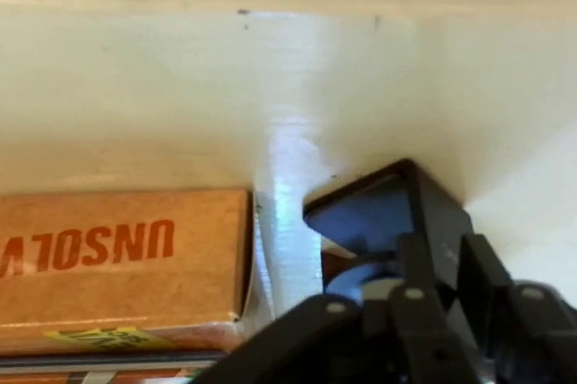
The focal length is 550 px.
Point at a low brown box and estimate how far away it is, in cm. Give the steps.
Location: (159, 272)
Opposite edges: (52, 194), (59, 353)
Size in the image = sqrt((59 - 52)**2 + (353 - 194)**2) = 159 px
Real size ~ 5.5 cm
Depth = focal length * real size / size in the image = 550 * 5.5 / 159 = 19.0 cm
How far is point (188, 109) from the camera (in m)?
0.166
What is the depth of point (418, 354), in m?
0.097
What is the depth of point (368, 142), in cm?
18.4
